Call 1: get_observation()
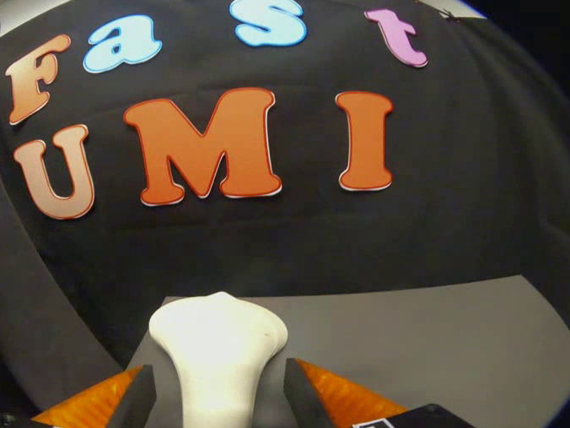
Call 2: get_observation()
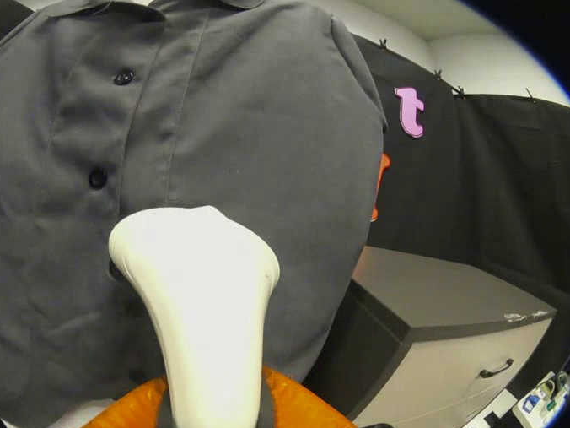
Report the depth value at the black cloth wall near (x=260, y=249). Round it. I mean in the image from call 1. Roughly 85 cm from the viewpoint.
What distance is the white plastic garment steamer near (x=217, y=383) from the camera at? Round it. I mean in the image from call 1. That's 15 cm.
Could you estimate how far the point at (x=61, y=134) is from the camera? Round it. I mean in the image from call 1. The camera is 61 cm from the point at (x=61, y=134).
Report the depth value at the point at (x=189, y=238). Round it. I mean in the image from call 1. That's 79 cm.
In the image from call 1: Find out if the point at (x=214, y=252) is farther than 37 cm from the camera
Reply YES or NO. YES
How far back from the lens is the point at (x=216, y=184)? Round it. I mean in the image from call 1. Close to 75 cm.
